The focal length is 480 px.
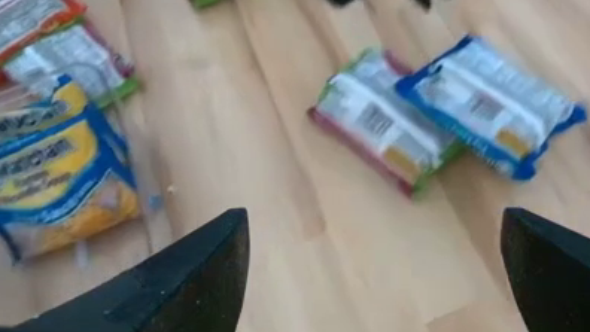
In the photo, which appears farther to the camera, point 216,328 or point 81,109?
point 81,109

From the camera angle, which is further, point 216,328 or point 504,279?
point 504,279

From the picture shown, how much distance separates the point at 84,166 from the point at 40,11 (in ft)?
0.914

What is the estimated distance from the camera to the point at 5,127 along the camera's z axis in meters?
0.435

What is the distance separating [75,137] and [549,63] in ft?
1.510

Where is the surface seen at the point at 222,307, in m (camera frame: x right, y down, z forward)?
(-0.013, 0.025, 0.089)

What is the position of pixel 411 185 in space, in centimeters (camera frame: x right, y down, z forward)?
(10.7, 1.7, 43.0)

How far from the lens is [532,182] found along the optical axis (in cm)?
42.4

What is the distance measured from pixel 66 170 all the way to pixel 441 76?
1.130 feet

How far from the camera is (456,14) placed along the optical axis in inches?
20.60

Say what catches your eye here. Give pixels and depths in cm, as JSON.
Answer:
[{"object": "blue packet", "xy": [492, 103], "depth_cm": 41.3}, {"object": "bench", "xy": [309, 261], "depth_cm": 43.4}, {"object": "green packet", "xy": [382, 121], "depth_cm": 44.2}]

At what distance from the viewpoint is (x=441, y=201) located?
43.2cm

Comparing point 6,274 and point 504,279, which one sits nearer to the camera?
point 504,279

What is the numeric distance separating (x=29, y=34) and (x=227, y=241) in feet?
1.986

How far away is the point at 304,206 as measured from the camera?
458mm

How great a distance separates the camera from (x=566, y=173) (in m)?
0.421

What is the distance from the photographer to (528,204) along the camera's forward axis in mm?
416

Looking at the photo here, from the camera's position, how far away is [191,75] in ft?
1.828
